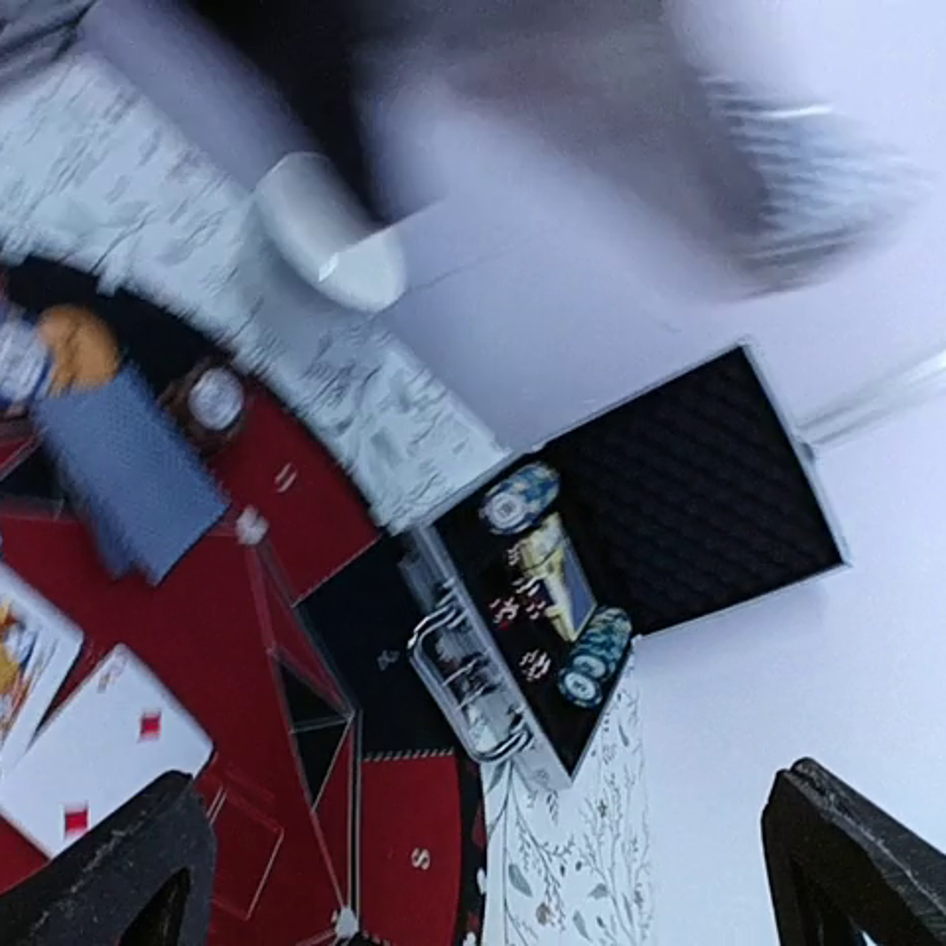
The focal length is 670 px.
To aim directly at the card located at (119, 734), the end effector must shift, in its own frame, down.
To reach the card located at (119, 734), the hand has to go left.
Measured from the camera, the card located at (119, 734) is 22.2 cm away.
